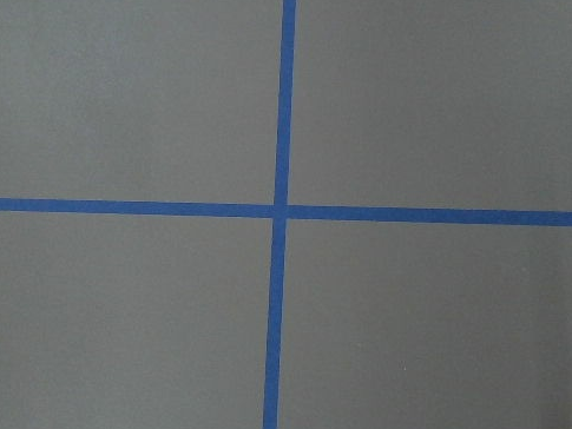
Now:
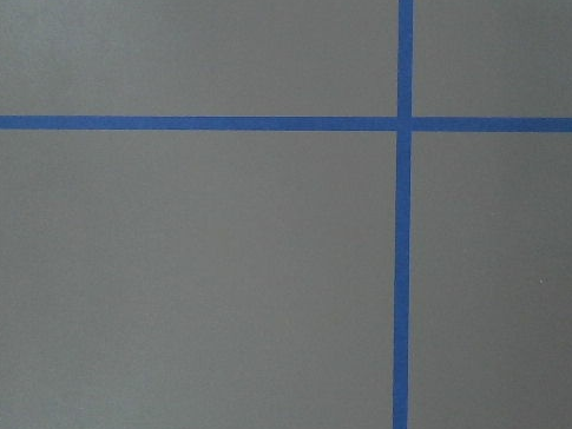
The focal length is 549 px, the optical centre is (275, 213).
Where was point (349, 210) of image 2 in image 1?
[228, 292]
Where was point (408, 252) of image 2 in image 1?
[281, 335]
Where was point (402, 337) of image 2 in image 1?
[272, 419]
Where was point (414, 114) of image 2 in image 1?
[290, 202]
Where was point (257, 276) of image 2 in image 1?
[141, 352]
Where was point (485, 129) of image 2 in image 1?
[356, 217]
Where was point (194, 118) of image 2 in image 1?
[93, 202]
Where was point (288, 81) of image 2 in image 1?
[178, 170]
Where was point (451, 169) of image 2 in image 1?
[323, 255]
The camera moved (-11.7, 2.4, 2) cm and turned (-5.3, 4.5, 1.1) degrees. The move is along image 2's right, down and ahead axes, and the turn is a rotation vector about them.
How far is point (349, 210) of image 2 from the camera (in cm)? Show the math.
Match in image 1: (228, 292)
Lens distortion: small
Without the rotation = (228, 292) rotated by (5.3, -4.5, -1.1) degrees = (186, 242)
Disparity in x = 186 - 349 = -163 px
Pixels from centre = 186 - 275 = -89 px
Depth = (focal length × move right - pixels from centre × move ahead) / disparity = (549 × (-11.7) - (-89) × 2) / (-163) = (-6423.3 - (-178)) / (-163) = -6245.3 / (-163) = 38.3 cm
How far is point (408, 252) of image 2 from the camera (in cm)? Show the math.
Match in image 1: (281, 335)
Lens distortion: small
Without the rotation = (281, 335) rotated by (5.3, -4.5, -1.1) degrees = (240, 283)
Disparity in x = 240 - 408 = -168 px
Pixels from centre = 240 - 275 = -35 px
Depth = (focal length × move right - pixels from centre × move ahead) / disparity = (549 × (-11.7) - (-35) × 2) / (-168) = (-6423.3 - (-70)) / (-168) = -6353.3 / (-168) = 37.8 cm
